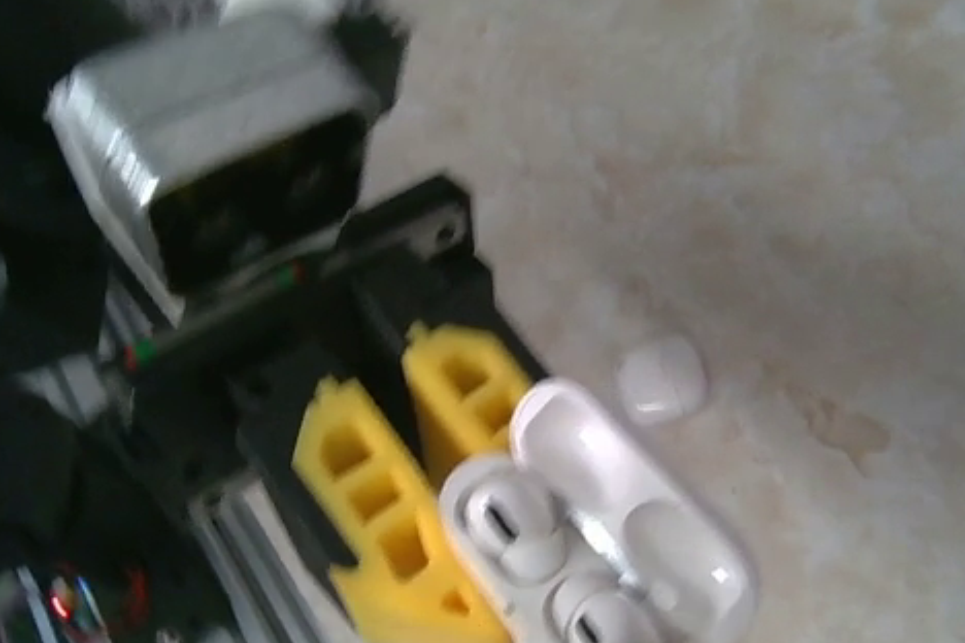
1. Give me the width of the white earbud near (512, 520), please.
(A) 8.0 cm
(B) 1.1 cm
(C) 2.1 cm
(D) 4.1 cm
C
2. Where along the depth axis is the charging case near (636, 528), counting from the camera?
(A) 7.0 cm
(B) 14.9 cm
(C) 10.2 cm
B
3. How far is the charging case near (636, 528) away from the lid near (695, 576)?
1.4 cm
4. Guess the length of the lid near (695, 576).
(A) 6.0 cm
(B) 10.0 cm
A
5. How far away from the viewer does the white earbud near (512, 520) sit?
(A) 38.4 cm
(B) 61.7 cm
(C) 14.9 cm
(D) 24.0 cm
C
